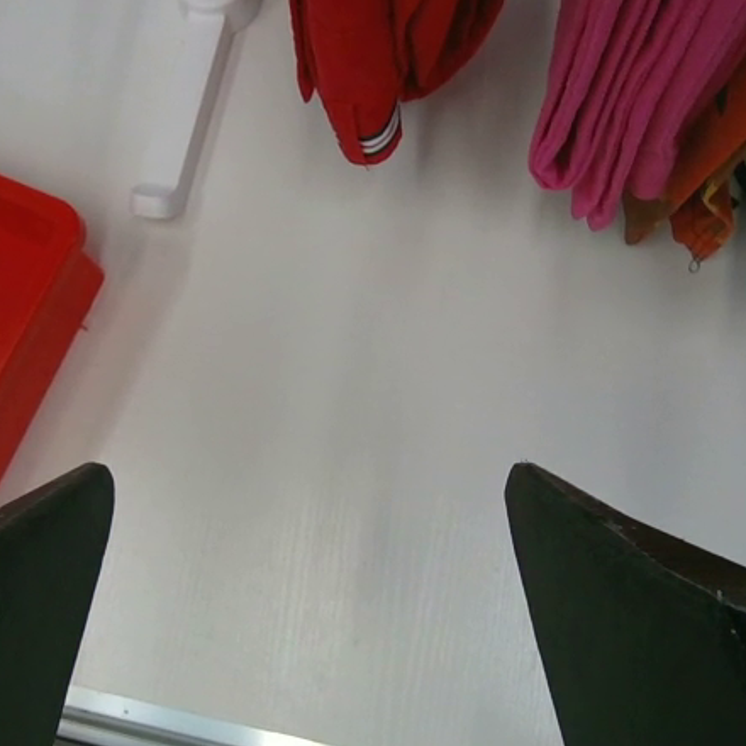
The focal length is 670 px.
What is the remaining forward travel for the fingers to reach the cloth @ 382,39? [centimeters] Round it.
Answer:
23cm.
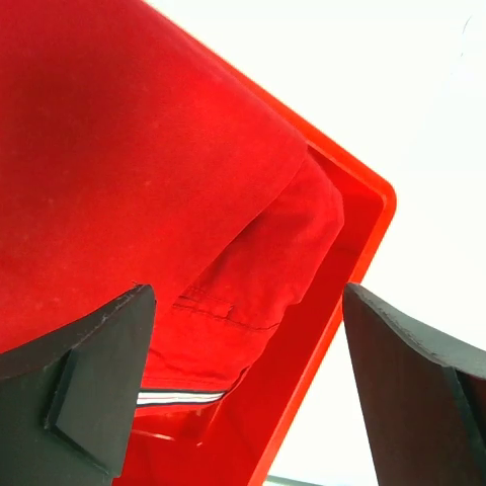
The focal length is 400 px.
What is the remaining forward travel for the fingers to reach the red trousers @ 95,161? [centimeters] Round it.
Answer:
7cm.
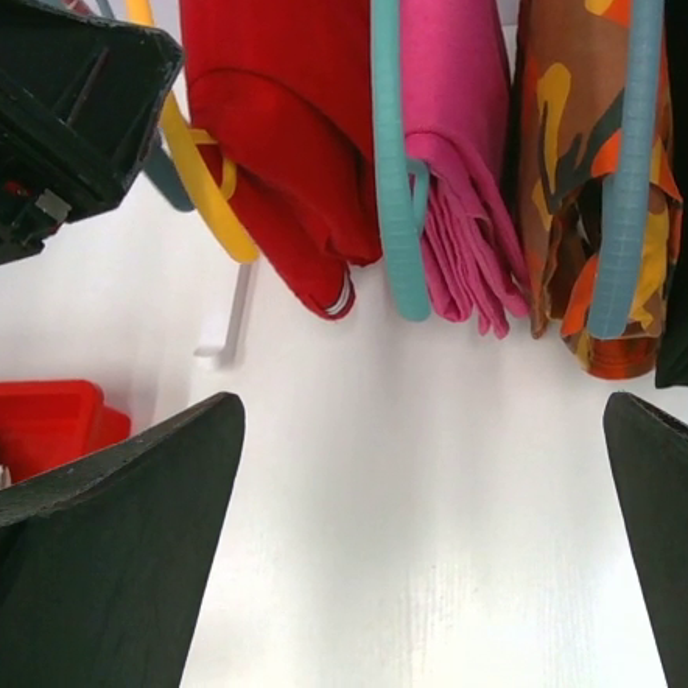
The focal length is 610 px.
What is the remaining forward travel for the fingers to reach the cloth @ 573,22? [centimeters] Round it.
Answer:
22cm.
